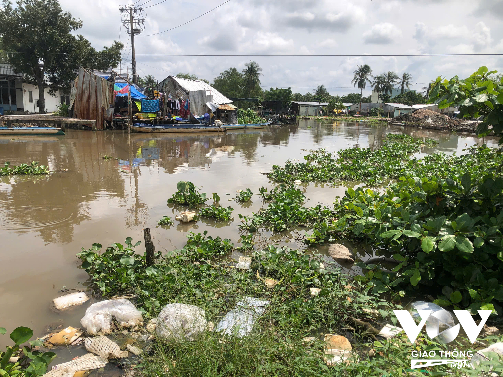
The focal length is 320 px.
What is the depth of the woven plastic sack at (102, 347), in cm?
285.4
